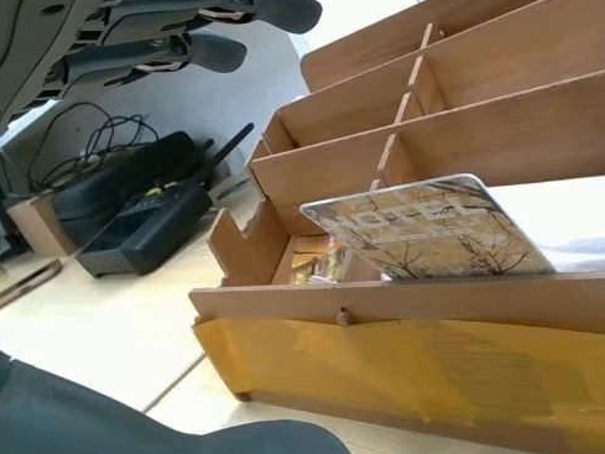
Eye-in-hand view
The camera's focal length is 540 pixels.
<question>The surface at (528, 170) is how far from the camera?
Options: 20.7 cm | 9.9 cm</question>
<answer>20.7 cm</answer>
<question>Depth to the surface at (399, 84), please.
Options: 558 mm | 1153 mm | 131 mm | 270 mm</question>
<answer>270 mm</answer>
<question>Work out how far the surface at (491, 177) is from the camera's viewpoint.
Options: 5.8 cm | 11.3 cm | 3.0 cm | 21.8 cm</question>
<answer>21.8 cm</answer>
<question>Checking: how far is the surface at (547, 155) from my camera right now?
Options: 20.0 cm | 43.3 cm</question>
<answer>20.0 cm</answer>
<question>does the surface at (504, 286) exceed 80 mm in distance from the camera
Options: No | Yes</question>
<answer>Yes</answer>
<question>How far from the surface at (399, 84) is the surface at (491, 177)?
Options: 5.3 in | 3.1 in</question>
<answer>3.1 in</answer>
